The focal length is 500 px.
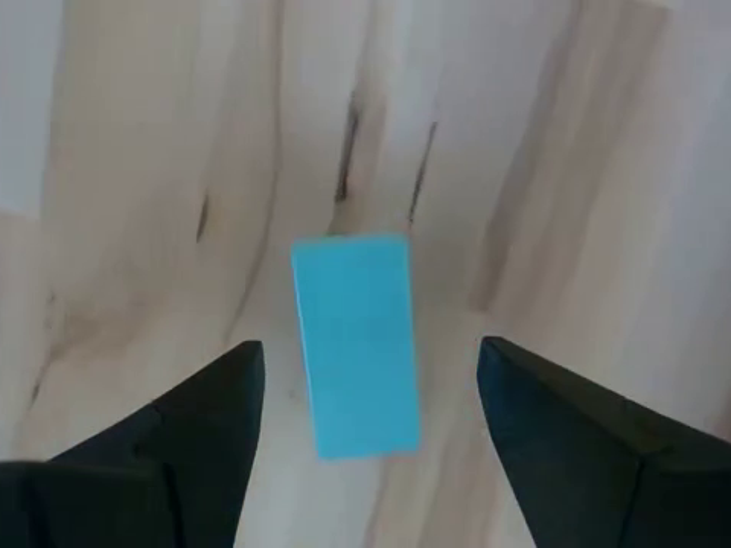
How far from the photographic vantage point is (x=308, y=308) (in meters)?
0.135

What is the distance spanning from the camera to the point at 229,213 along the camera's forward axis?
0.141 meters

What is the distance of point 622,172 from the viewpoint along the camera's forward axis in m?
0.156

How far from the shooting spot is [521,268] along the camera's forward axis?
0.157 m

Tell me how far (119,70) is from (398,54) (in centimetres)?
7.8

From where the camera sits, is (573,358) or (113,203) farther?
(573,358)

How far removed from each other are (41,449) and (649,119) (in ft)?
0.693

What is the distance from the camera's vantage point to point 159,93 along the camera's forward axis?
0.133 m

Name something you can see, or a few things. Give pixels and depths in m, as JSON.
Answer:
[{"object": "light blue block", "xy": [358, 343], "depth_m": 0.138}, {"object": "worktop", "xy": [136, 181], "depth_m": 0.136}]

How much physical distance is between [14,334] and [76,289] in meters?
0.024

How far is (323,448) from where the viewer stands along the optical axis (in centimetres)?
14.3

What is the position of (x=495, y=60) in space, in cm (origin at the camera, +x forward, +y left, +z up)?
(14.5, -3.7, 6.1)

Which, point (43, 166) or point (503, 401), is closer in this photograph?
point (503, 401)

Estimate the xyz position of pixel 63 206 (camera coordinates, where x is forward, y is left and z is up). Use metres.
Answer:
(0.134, 0.087, 0.019)

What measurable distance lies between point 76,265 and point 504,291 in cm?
12.9

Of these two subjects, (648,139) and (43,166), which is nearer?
(43,166)

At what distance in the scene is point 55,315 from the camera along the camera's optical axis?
0.139 metres

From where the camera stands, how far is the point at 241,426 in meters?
0.086
